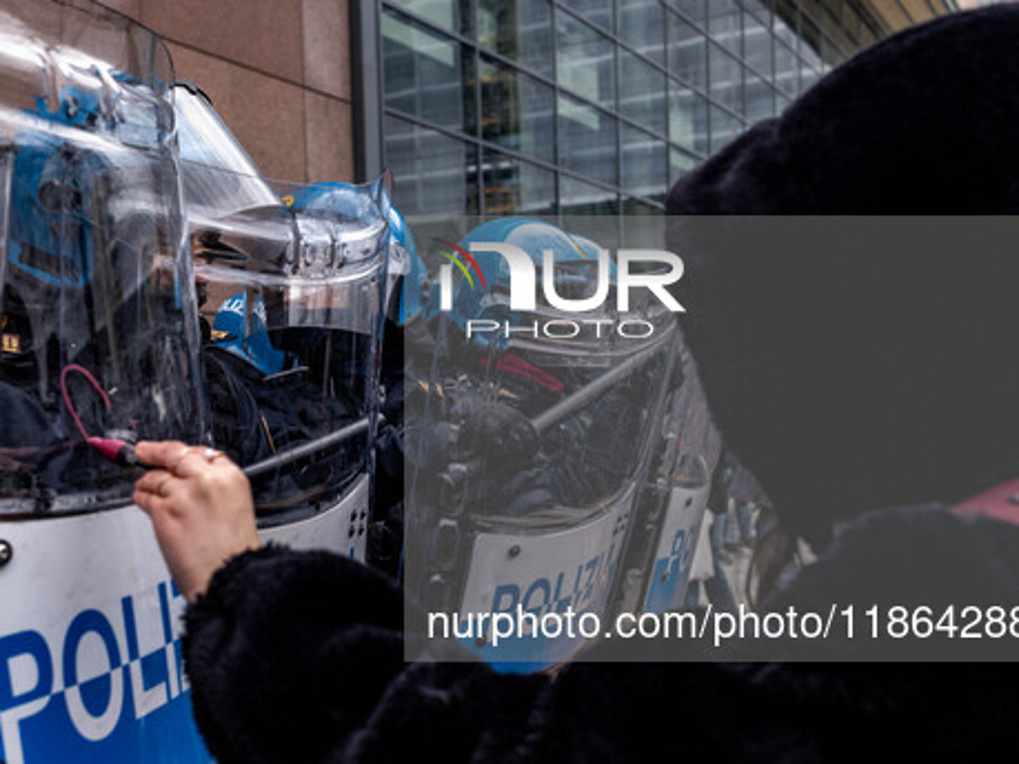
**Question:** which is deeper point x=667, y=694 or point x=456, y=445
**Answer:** Point x=456, y=445.

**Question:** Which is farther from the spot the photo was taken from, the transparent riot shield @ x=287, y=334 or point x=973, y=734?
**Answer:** The transparent riot shield @ x=287, y=334.

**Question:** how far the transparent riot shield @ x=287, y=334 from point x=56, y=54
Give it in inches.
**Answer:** Approximately 27.7 inches.

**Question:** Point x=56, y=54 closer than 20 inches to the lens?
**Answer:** No.

